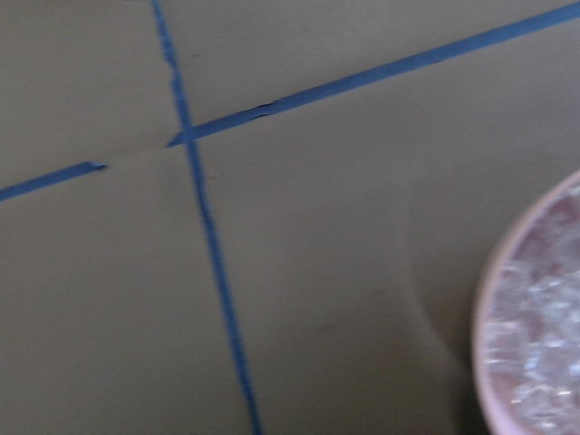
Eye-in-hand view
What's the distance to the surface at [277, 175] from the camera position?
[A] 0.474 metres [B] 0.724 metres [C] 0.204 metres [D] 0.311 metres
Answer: [D]
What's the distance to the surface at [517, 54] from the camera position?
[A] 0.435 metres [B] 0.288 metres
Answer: [B]
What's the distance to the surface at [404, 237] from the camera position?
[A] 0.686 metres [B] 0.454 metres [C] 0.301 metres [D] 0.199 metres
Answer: [C]
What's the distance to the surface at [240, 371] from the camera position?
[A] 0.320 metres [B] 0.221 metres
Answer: [A]
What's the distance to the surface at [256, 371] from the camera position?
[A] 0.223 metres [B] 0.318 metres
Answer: [B]
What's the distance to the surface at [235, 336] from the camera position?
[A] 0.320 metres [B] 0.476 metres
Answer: [A]
